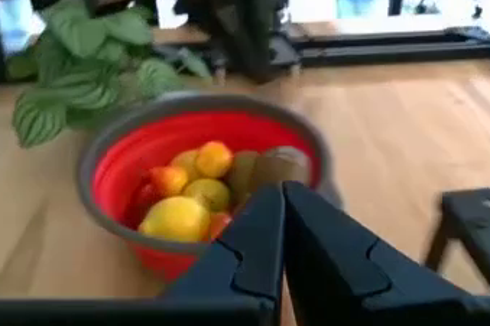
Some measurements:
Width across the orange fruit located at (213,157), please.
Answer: roughly 31 millimetres
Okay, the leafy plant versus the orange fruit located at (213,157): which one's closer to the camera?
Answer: the orange fruit
